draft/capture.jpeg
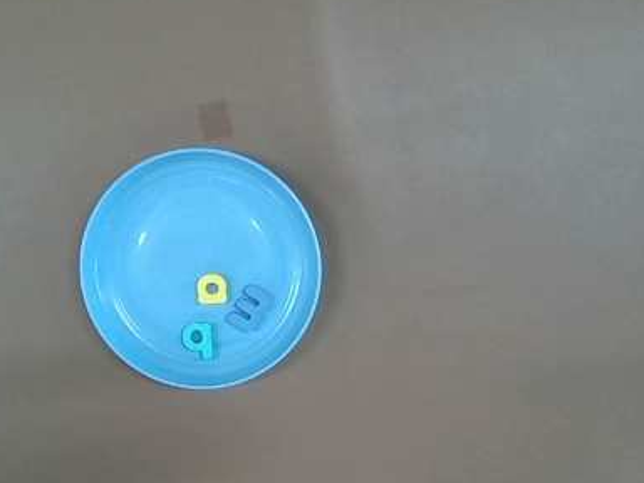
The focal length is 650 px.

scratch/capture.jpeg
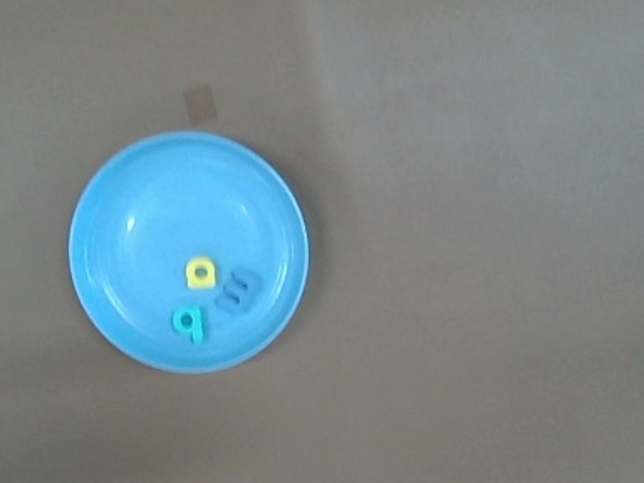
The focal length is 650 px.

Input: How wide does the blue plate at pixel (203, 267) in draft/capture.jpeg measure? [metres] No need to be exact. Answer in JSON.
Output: {"value_m": 0.20}
